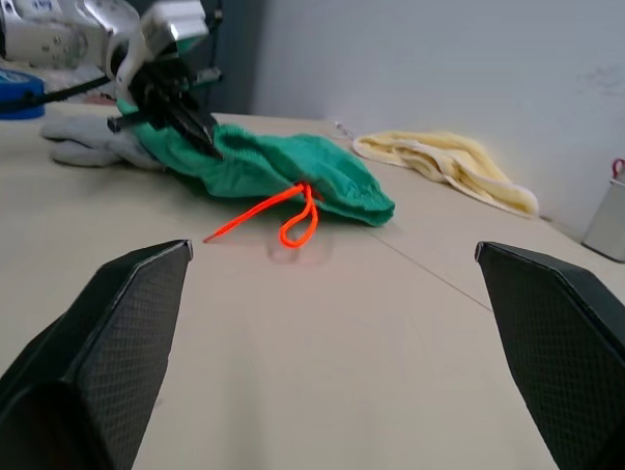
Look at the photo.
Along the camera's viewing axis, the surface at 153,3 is 30.3 centimetres out.
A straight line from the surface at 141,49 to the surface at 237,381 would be 27.1 centimetres long.
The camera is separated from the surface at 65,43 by 34.2 centimetres.
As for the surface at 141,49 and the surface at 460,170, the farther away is the surface at 460,170.
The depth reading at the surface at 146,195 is 39.3 centimetres.
